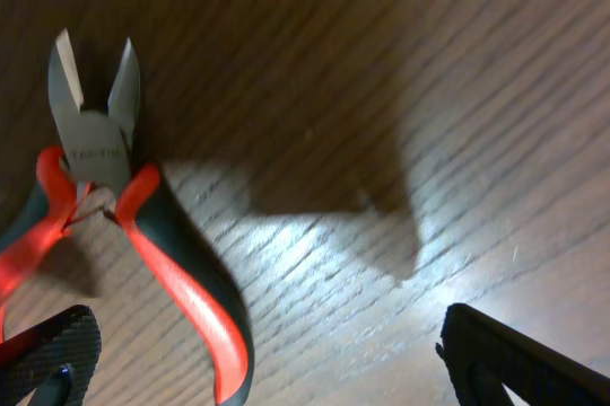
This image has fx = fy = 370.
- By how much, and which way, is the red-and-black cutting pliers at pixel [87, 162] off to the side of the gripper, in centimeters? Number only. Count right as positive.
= -3.7
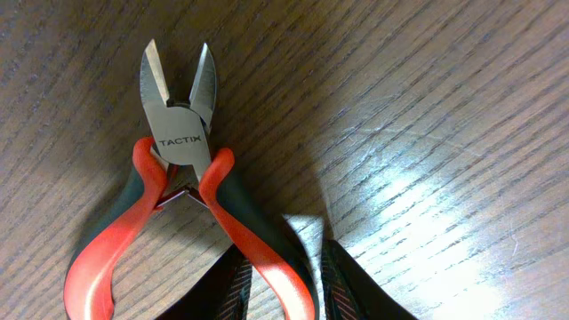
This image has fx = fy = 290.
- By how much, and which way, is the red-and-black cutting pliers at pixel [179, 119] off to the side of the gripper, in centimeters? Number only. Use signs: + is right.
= -2.5
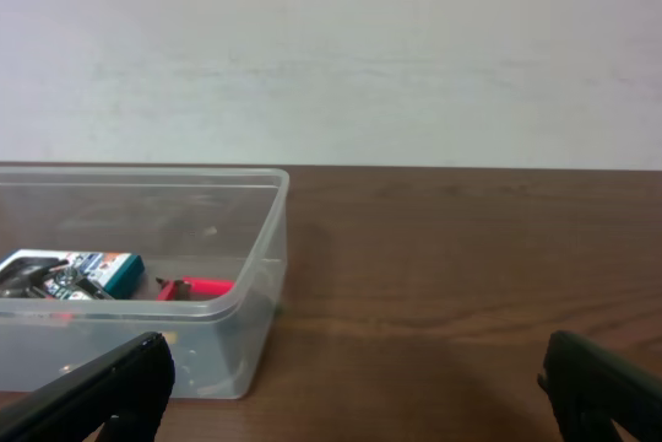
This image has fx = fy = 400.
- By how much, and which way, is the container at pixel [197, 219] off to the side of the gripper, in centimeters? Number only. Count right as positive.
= -15.8
